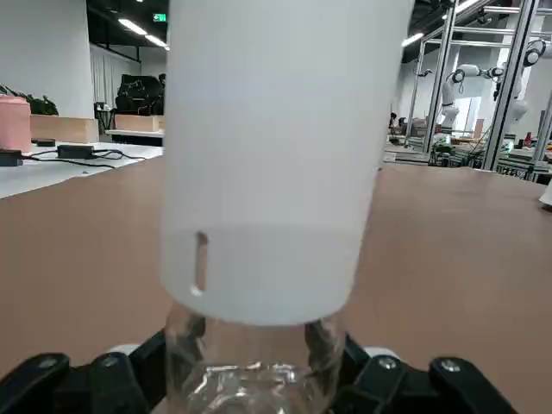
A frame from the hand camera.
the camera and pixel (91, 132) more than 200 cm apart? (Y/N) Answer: N
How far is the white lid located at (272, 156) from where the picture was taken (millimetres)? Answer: Around 82 mm
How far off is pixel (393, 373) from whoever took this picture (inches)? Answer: Around 3.8 in
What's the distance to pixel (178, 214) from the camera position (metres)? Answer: Around 0.092 m
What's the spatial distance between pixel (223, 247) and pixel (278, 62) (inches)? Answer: Around 1.9 in
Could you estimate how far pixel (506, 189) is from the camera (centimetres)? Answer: Around 87.2 cm
